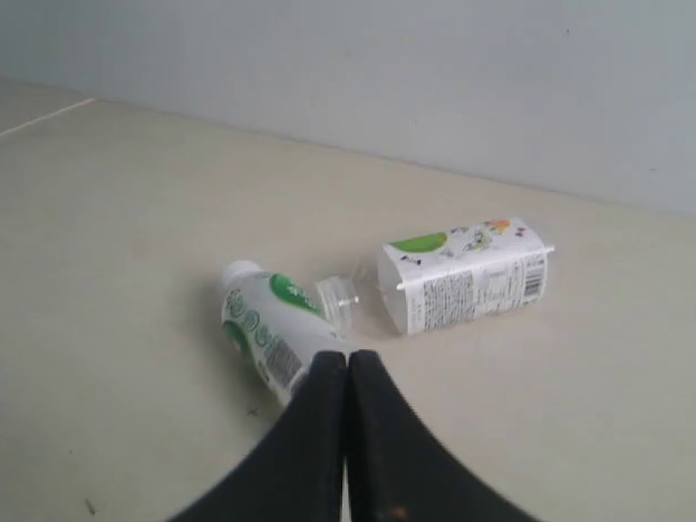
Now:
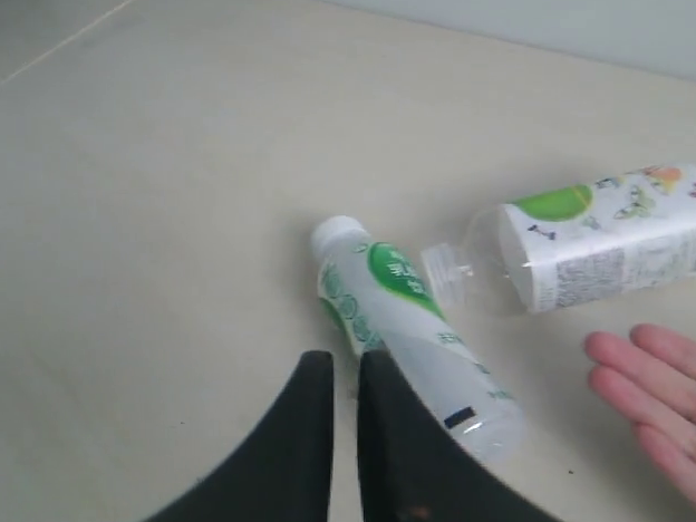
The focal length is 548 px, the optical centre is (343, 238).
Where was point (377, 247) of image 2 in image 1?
[277, 276]
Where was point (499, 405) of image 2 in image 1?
hidden
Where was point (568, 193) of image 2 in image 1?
[429, 236]
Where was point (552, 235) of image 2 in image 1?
[419, 262]
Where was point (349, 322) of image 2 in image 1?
[251, 333]
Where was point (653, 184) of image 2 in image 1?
[490, 229]
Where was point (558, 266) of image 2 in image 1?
[424, 284]
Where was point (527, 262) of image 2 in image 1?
[400, 283]
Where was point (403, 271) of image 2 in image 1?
[300, 293]
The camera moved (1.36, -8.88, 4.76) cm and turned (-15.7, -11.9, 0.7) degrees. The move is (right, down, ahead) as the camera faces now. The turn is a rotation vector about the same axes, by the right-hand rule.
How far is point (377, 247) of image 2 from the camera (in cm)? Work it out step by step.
Same point in image 1: (277, 276)
Lens distortion: small
Without the rotation = (277, 276) rotated by (15.7, 11.9, -0.7) degrees = (391, 124)
Shift in y = 124 − 247 = -123 px
Pixels from centre = 124 − 238 = -114 px
Depth = (focal length × move down − pixels from centre × move ahead) / shift = (548 × (-8.88) − (-114) × 4.76) / (-123) = (-4866.24 − (-542.64)) / (-123) = -4323.6 / (-123) = 35.2 cm
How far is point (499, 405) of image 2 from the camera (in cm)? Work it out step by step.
Same point in image 1: hidden, so can't triangulate
Depth ≈ 26.6 cm
